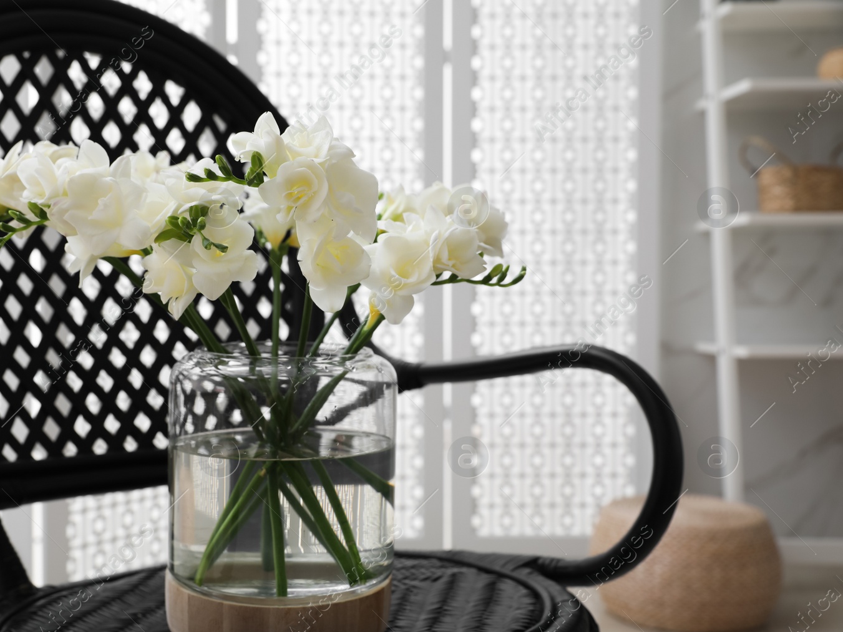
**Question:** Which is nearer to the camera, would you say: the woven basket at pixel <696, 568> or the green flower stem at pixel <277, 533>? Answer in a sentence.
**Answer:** Of the woven basket at pixel <696, 568> and the green flower stem at pixel <277, 533>, the lower depth value goes to the green flower stem.

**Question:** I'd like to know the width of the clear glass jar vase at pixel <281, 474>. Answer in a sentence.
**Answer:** In reality, the clear glass jar vase at pixel <281, 474> is 0.174 m wide.

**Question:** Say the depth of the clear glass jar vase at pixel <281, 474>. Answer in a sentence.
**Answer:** Along the camera's viewing axis, the clear glass jar vase at pixel <281, 474> is 0.962 m out.

